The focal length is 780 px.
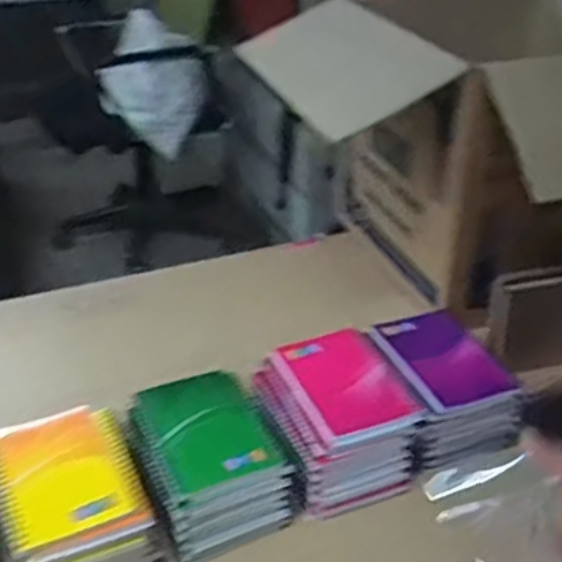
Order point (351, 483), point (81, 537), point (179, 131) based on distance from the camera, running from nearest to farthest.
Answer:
point (81, 537)
point (351, 483)
point (179, 131)

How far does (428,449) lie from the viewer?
2.194 ft

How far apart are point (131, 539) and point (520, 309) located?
0.434 metres

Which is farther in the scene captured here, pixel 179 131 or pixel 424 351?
pixel 179 131

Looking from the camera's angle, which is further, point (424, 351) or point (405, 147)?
point (405, 147)

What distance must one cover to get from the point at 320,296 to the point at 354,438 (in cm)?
40.8

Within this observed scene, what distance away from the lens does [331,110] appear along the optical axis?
3.717ft

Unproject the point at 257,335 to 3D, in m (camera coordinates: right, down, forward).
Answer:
(-0.031, 0.072, 1.024)

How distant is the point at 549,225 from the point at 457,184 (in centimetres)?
10.4

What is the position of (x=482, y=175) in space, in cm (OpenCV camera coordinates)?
(20.4, -10.7, 78.8)

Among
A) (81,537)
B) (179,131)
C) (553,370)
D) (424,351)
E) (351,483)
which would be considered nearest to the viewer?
(81,537)

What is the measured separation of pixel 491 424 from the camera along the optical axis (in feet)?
2.155

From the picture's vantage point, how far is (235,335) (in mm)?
1027

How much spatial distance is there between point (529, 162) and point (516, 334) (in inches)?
29.38

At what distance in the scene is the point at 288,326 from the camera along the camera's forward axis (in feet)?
3.349

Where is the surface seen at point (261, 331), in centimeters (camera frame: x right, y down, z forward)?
(-2.5, 6.6, 102.3)

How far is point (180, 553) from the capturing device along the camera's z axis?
59.8cm

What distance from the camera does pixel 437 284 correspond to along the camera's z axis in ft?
2.835

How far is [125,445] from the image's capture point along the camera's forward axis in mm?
612

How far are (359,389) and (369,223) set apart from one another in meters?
0.409

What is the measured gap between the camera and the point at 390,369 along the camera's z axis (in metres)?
0.683

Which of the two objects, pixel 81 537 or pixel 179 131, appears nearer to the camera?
pixel 81 537

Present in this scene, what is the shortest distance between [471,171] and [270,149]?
217.3 centimetres
